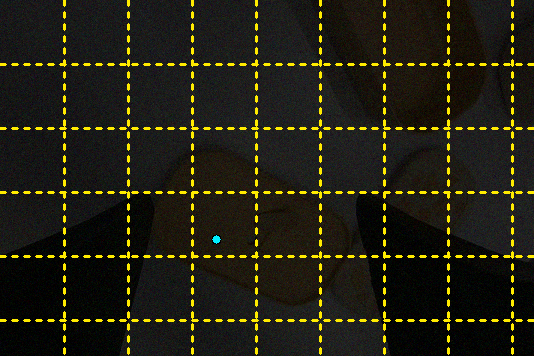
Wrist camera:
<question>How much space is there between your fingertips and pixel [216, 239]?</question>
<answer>roughly 17.3 centimetres</answer>
